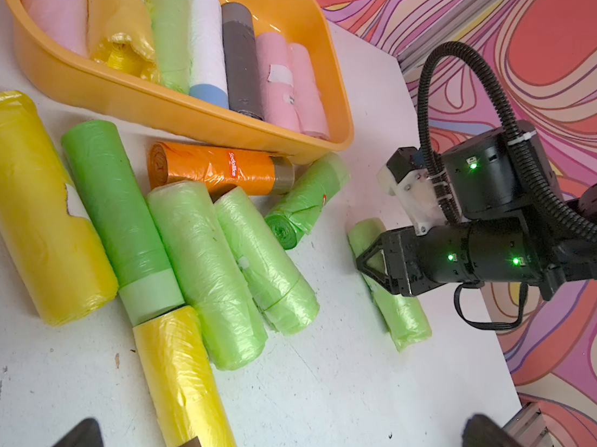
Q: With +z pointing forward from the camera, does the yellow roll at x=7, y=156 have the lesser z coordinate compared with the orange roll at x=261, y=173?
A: yes
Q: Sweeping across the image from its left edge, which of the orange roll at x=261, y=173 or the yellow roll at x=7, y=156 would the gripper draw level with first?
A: the yellow roll
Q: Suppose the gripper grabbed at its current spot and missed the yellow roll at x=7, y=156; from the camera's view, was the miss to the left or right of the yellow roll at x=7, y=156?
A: right
